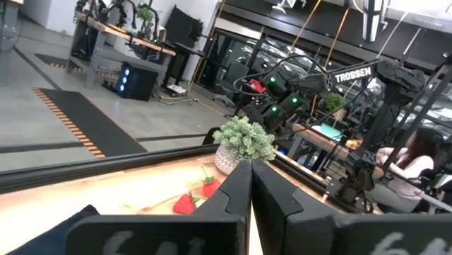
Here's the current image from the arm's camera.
Do you know how far the fingertips are from the red toy fruit at (184, 207)? 28.7 centimeters
